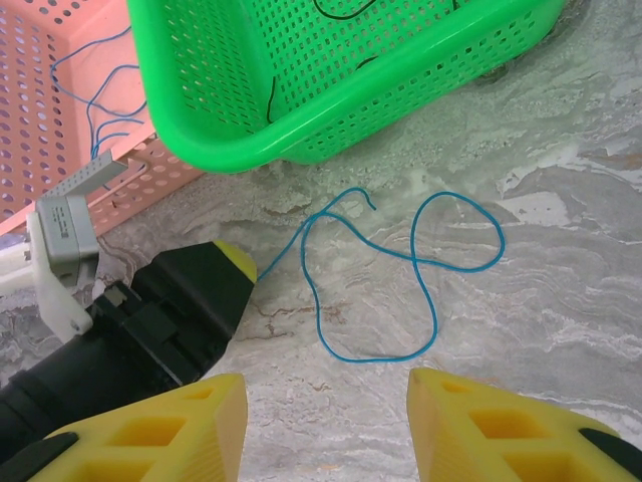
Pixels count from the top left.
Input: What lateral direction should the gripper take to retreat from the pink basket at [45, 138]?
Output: right
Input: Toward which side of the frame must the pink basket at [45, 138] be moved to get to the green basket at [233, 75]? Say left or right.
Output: right
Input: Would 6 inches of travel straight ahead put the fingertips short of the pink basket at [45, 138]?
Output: yes
